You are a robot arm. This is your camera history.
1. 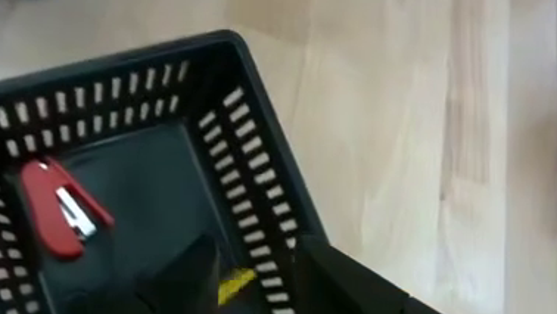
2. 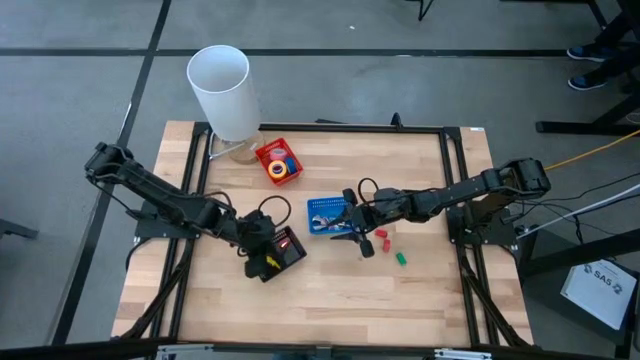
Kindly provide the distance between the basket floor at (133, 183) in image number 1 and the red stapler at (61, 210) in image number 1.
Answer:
3.5 cm
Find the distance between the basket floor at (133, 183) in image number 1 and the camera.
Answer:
20.6 cm
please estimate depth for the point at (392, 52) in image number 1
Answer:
29.7 cm
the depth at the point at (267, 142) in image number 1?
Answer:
18.6 cm
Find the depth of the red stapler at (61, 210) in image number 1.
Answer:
18.0 cm
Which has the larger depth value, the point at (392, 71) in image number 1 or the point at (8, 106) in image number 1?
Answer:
the point at (392, 71) in image number 1
